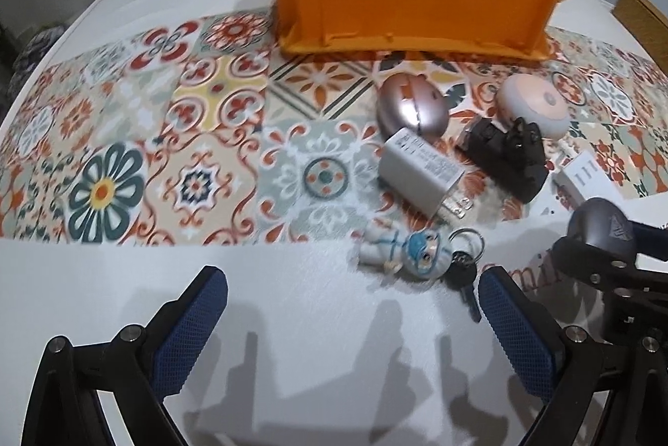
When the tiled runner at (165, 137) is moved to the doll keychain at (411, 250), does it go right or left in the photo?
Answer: right
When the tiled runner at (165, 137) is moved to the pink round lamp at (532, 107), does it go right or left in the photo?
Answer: right
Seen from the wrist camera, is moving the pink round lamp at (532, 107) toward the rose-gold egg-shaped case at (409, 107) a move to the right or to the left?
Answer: left
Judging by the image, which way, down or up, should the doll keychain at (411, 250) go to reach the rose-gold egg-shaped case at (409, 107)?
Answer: up
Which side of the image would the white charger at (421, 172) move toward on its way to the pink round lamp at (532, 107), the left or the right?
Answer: right
